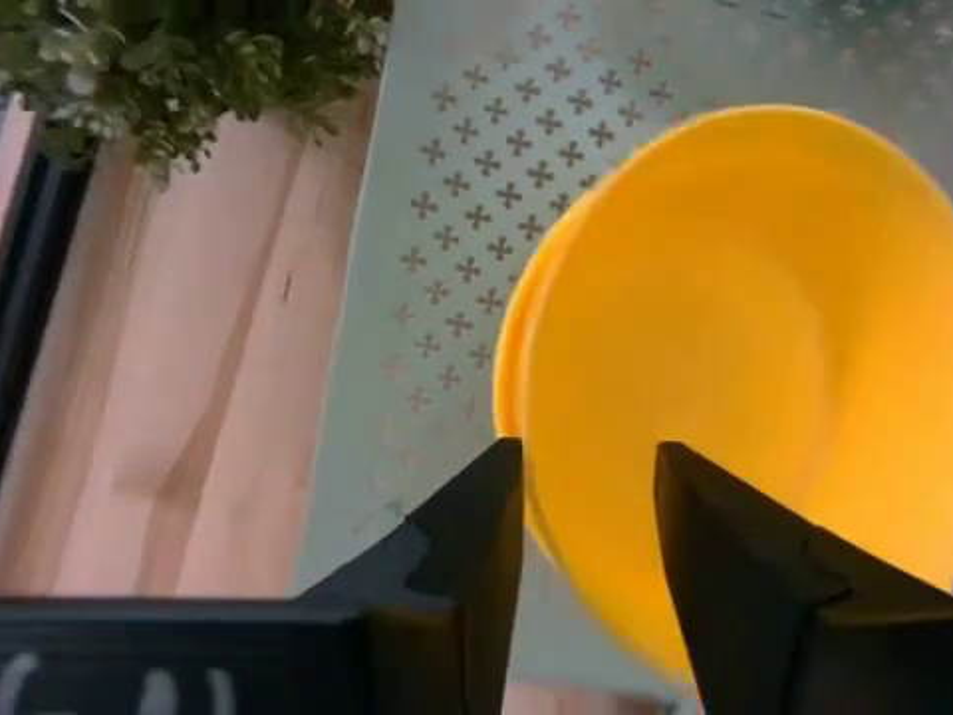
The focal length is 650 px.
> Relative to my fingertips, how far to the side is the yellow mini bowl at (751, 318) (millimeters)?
right by 41
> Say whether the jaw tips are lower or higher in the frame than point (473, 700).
Higher
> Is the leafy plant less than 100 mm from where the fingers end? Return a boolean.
False
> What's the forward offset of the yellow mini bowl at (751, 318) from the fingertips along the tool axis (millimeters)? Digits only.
57
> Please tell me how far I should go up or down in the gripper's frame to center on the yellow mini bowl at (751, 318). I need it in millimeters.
up by 11
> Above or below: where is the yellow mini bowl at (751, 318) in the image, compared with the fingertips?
Above
